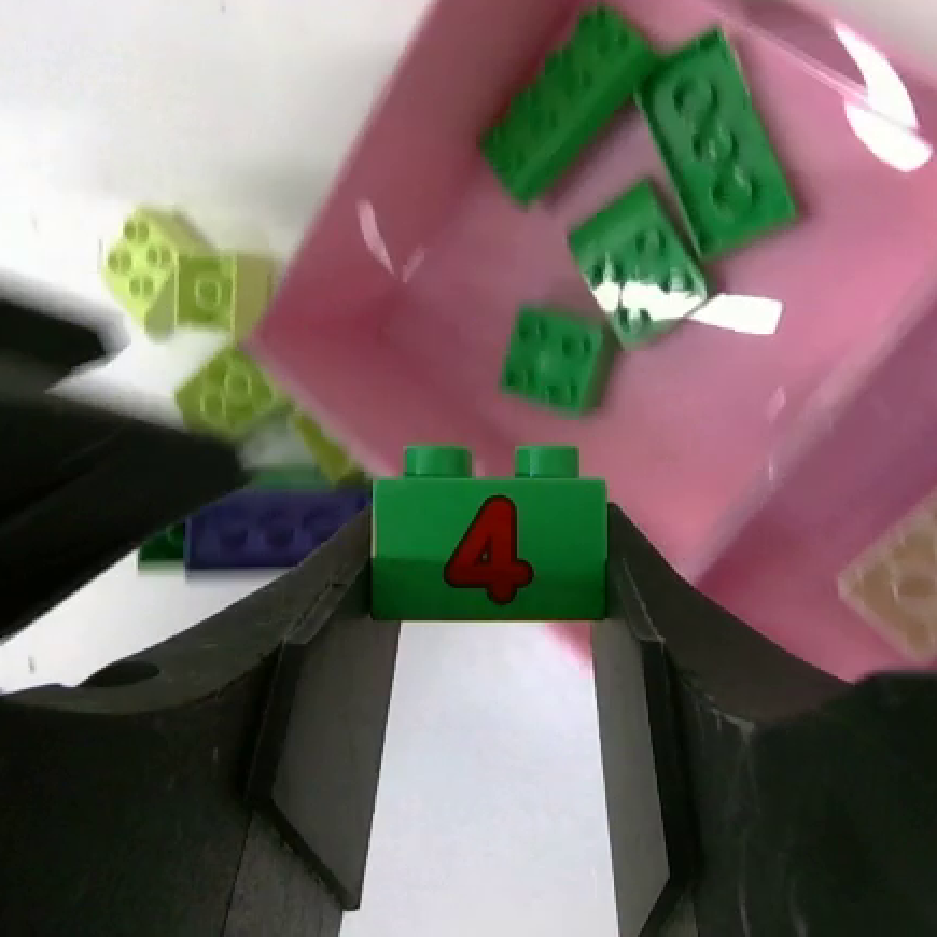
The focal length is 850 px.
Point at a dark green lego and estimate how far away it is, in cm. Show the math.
Position in the image: (561, 113)
Endpoints: (503, 184), (630, 26)
Apparent size = √((630 − 503)² + (184 − 26)²) = 203 px
Physical size ≈ 6.2 cm
Distance = focal length × physical size ÷ apparent size = 850 × 6.2 ÷ 203 = 26.0 cm
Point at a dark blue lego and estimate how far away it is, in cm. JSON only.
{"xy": [259, 528], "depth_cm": 30.1}
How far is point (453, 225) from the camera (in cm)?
30.9
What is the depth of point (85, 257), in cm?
38.9
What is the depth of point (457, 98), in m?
0.264
